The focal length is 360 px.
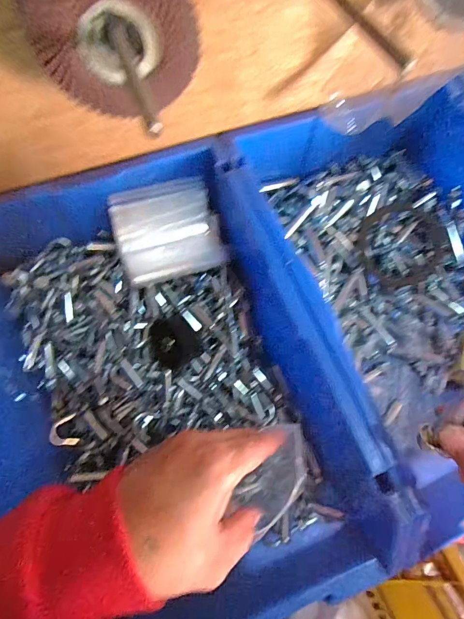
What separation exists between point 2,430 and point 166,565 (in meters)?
0.244

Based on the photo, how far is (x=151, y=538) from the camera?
0.187 meters

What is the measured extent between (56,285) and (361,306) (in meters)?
0.366

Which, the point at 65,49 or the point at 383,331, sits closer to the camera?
the point at 65,49

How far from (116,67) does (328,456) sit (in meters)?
0.403

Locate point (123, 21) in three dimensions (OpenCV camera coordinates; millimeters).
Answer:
(-64, -169, 211)

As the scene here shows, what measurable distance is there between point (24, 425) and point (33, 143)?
10.91 inches

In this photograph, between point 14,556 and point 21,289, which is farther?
point 21,289

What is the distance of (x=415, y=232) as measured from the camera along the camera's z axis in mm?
473

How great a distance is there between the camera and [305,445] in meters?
0.401

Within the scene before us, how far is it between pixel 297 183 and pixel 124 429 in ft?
1.224

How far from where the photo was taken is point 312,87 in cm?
37.9

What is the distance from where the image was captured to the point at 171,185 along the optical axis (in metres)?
0.413

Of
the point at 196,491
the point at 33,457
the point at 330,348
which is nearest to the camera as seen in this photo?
the point at 196,491

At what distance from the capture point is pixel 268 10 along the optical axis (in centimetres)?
29.9

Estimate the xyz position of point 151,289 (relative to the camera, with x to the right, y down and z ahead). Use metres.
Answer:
(-0.090, -0.022, 0.405)

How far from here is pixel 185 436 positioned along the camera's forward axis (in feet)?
0.762

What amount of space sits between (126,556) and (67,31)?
0.292 meters

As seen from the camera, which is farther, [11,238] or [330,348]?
[330,348]

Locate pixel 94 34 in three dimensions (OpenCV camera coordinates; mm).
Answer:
(-82, -164, 215)

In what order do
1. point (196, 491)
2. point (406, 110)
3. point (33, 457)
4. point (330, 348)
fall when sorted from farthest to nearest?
1. point (330, 348)
2. point (33, 457)
3. point (406, 110)
4. point (196, 491)

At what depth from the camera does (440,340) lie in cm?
44.6

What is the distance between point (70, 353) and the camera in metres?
0.393
